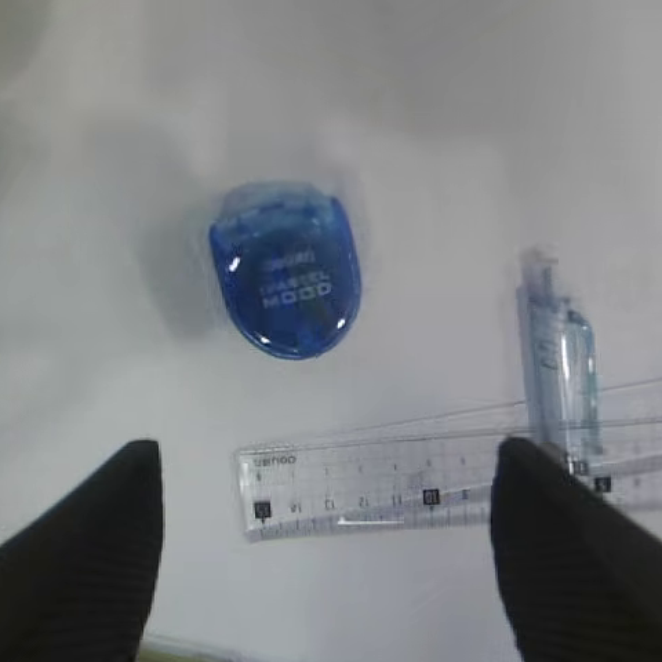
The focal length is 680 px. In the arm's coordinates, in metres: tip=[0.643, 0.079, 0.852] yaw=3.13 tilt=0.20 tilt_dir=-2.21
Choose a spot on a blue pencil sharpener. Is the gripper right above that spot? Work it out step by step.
Blue pencil sharpener: at (283, 248)
Going straight down, the gripper lands at: (296, 366)
Gap right in the image ≈ -0.005 m
Gap up in the image ≈ 0.035 m
Image right, in the arm's axes = (cos(yaw), sin(yaw)) = (cos(3.13), sin(3.13)) = (-1.000, 0.012)
Image up, in the arm's axes = (-sin(yaw), cos(yaw)) = (-0.012, -1.000)
Move = gap right × image right + gap up × image up = -0.005 × (-1.000, 0.012) + 0.035 × (-0.012, -1.000) = (0.005, -0.035) m
New position = tip + move = (0.643, 0.079) + (0.005, -0.035) = (0.648, 0.044) m
Length of the move = √(0.005² + (-0.035)²) = 0.035 m
Lined up (within 0.02 m)? 0.035 ≥ 0.02, so no
